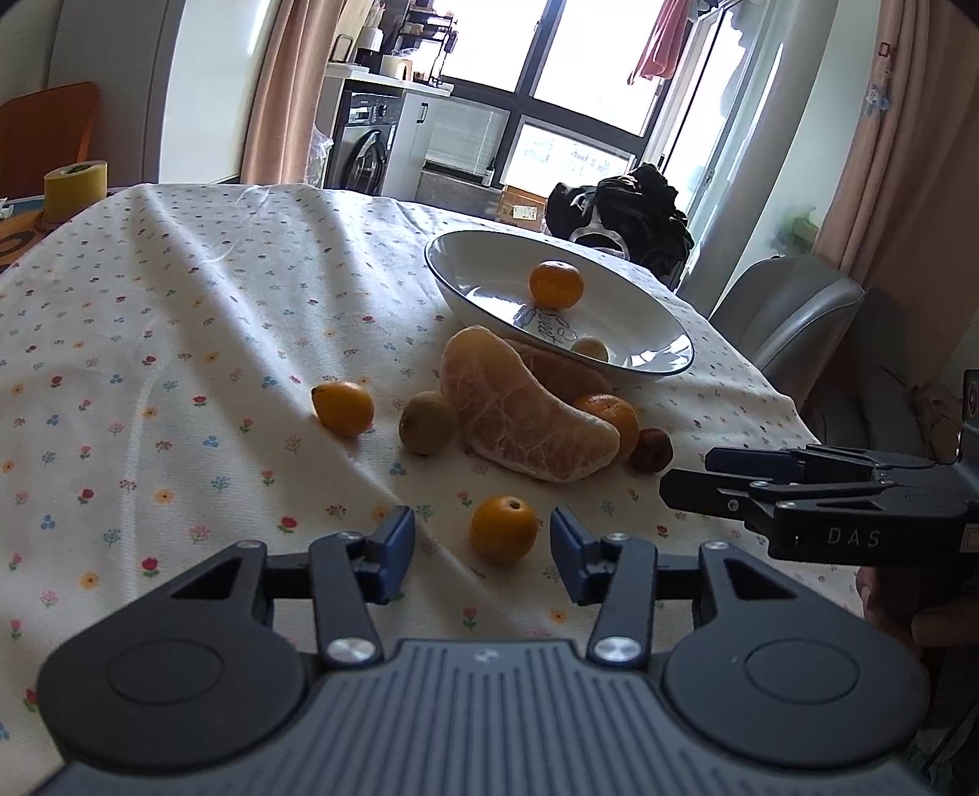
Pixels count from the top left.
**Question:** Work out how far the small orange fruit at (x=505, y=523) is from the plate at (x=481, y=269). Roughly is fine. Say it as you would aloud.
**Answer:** twenty-five centimetres

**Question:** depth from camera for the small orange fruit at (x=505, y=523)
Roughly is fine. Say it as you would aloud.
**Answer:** sixteen centimetres

